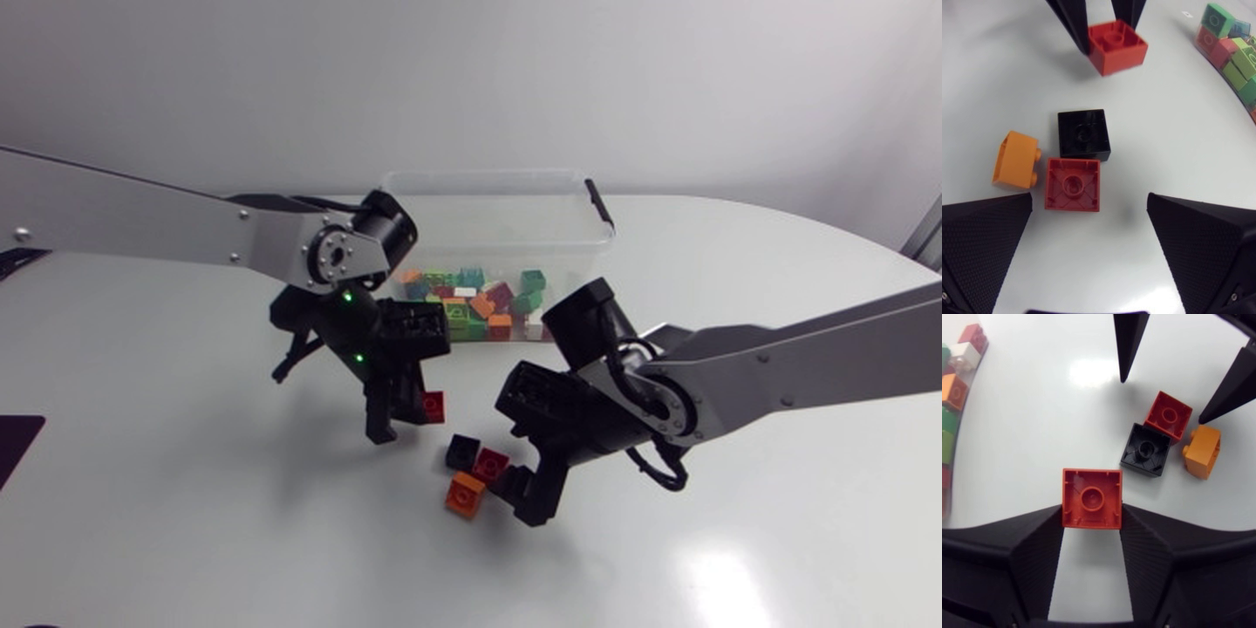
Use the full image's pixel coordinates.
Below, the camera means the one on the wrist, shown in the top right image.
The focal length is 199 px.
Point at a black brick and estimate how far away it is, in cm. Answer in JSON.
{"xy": [1083, 135], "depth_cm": 13.0}
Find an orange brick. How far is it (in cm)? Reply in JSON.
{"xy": [1017, 159], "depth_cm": 10.9}
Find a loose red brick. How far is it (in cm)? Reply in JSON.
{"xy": [1074, 184], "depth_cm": 11.9}
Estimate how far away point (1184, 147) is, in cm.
15.1
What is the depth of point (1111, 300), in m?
0.106
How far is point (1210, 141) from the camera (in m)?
0.155
